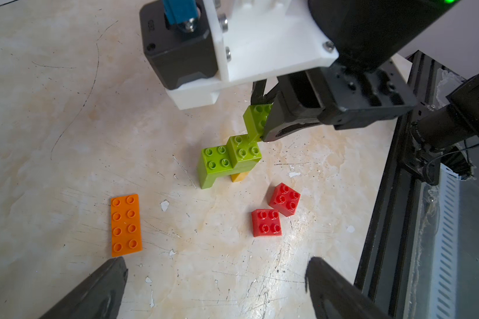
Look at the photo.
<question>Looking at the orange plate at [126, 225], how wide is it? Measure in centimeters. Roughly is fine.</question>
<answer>roughly 3 cm</answer>
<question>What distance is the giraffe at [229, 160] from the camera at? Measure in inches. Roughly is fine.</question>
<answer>roughly 9 in</answer>
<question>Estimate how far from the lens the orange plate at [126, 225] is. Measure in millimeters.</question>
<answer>roughly 232 mm</answer>
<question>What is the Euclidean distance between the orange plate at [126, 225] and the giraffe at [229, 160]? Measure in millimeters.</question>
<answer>roughly 142 mm</answer>
